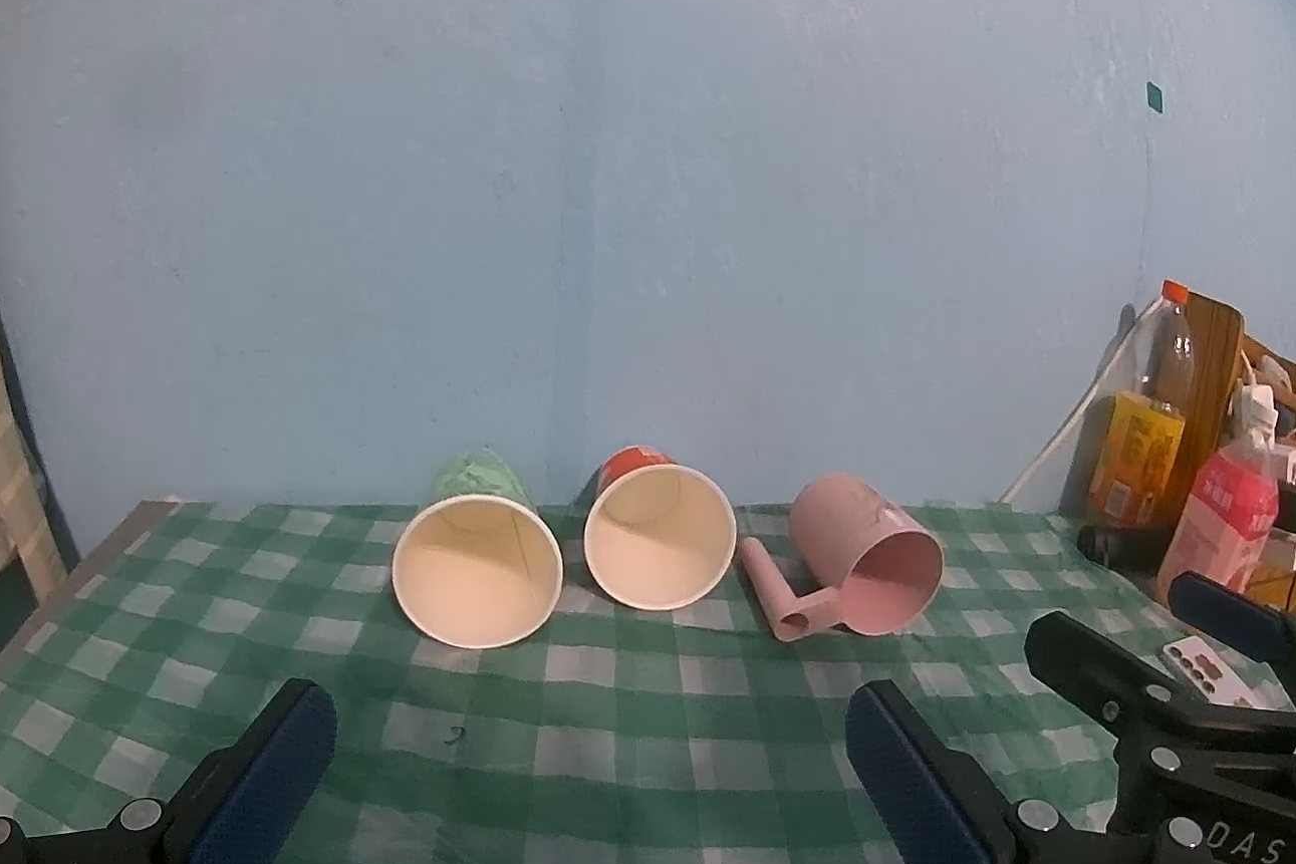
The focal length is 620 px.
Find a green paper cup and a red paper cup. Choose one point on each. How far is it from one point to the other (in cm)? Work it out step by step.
Green paper cup: pixel (477, 569), depth ≈ 35.9 cm
Red paper cup: pixel (659, 545), depth ≈ 40.5 cm
Gap across the image ≈ 11.3 cm
Depth gap = 40.5 - 35.9 = 4.6 cm
Total distance = √(gap across the image² + depth gap²) = √(11.3² + 4.6²) = 12.2 cm
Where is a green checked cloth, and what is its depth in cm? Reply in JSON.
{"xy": [591, 830], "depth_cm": 22.2}
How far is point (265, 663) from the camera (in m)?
0.288
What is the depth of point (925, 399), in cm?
45.4
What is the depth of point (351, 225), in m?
0.369
